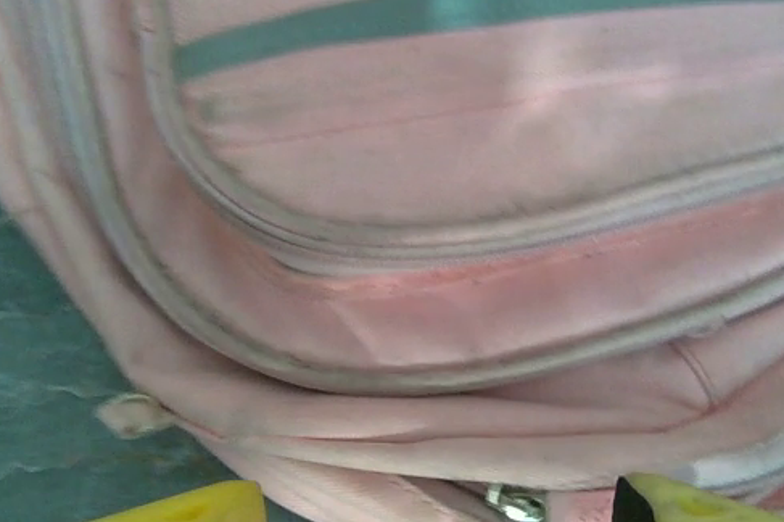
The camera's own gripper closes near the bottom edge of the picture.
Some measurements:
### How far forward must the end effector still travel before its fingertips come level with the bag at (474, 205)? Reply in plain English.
For the fingertips to be even with the bag at (474, 205), the arm must advance 76 mm.

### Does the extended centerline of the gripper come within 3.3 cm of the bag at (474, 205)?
yes

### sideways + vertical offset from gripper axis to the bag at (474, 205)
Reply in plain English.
The in-plane displacement from the gripper axis to the bag at (474, 205) amounts to 9 mm to the right and 20 mm up.

